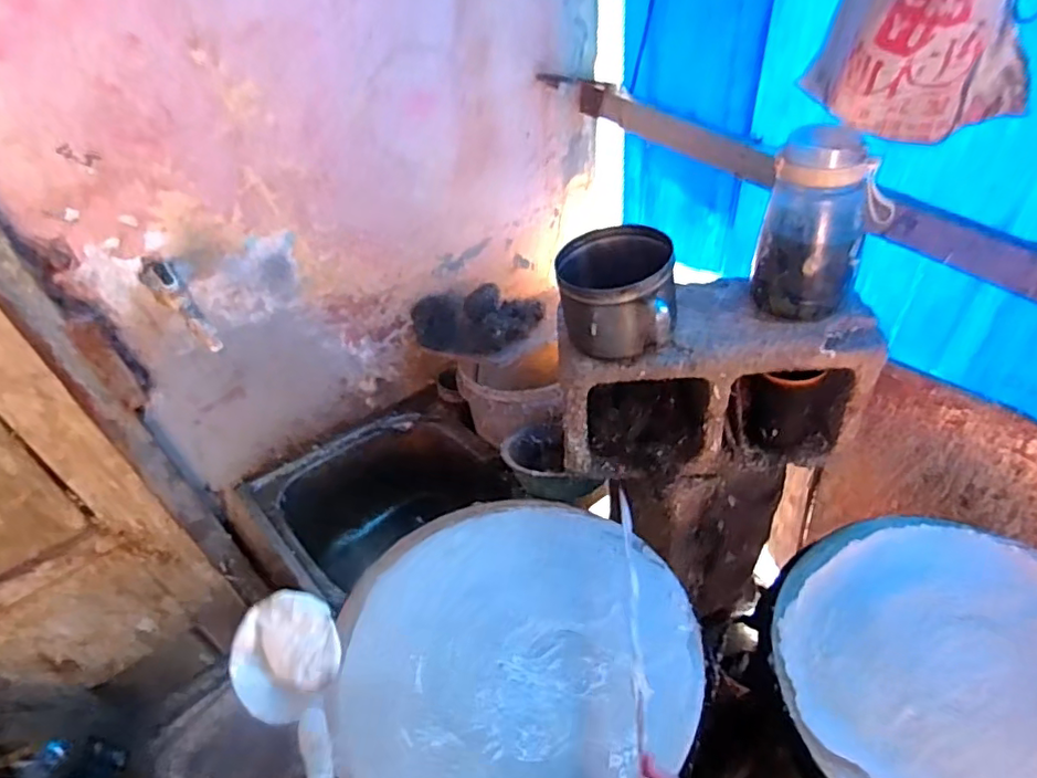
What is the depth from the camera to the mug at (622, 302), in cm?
72.0
